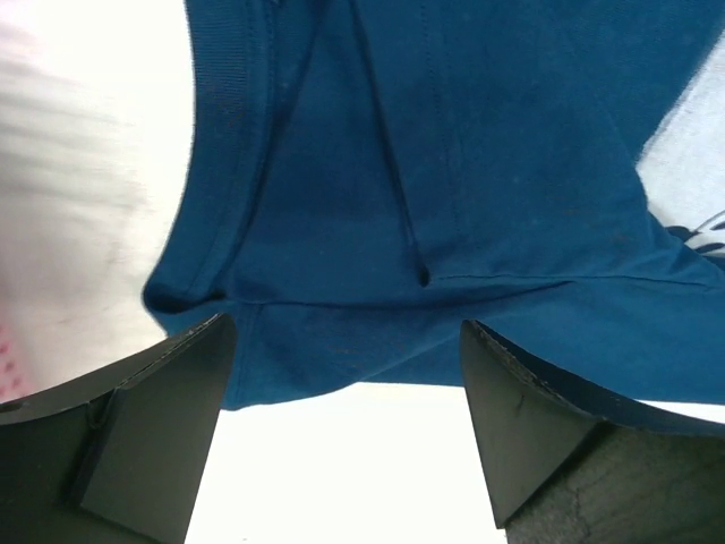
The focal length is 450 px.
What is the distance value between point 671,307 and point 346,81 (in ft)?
0.62

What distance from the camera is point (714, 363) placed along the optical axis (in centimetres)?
24.2

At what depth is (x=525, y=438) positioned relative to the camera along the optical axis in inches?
3.53

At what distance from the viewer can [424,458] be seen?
288mm

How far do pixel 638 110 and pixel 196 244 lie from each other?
7.05 inches

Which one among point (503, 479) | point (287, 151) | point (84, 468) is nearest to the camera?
point (84, 468)

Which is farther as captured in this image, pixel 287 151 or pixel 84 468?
pixel 287 151

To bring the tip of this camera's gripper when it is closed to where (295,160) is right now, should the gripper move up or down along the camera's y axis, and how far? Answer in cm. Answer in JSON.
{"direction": "up", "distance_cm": 6.1}

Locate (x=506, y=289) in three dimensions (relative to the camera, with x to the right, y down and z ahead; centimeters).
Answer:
(6.8, 0.6, 20.5)

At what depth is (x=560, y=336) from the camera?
0.22m

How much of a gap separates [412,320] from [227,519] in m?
0.22

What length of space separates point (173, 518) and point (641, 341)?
22.9 cm

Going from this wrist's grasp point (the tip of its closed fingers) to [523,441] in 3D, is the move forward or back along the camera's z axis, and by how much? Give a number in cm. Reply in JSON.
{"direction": "back", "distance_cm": 6.0}

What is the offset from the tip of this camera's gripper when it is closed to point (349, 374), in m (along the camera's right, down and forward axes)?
(0.000, 0.031, 0.069)

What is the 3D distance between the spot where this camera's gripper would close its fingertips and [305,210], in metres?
0.06

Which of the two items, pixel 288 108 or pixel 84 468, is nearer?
pixel 84 468

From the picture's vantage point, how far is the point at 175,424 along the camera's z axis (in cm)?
10.4

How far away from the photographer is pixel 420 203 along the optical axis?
0.18 m

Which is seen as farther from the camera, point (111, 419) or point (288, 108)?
point (288, 108)

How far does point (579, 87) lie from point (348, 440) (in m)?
0.22

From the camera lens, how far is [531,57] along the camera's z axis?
5.91 inches

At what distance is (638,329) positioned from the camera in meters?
0.22

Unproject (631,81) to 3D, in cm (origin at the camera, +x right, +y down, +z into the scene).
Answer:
(9.7, -7.0, 15.7)

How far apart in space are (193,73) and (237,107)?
1.7cm

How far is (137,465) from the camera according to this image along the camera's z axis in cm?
8.7

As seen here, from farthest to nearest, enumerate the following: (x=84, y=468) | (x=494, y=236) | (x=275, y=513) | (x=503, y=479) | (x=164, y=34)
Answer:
(x=275, y=513)
(x=494, y=236)
(x=164, y=34)
(x=503, y=479)
(x=84, y=468)

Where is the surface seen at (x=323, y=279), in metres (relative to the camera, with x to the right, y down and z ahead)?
(-0.016, 0.001, 0.198)
